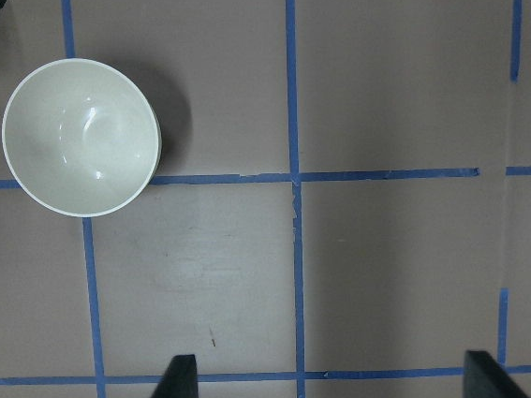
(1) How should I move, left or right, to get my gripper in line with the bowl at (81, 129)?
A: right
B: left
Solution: B
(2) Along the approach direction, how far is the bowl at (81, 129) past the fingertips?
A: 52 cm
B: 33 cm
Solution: B
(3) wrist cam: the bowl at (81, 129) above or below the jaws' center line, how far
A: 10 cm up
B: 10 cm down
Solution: A
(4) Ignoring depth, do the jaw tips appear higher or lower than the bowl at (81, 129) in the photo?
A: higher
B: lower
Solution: B
